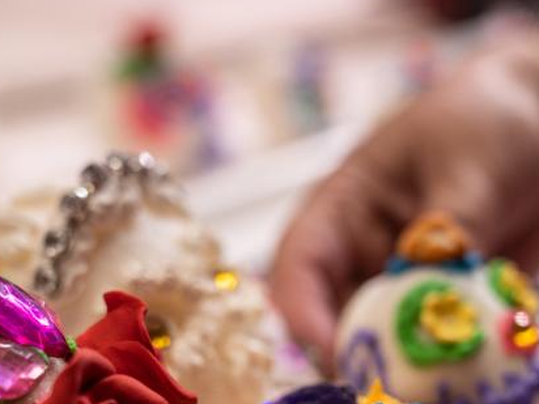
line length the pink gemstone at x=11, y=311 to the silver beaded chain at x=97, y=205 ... 0.060 m
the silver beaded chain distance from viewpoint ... 0.368 m
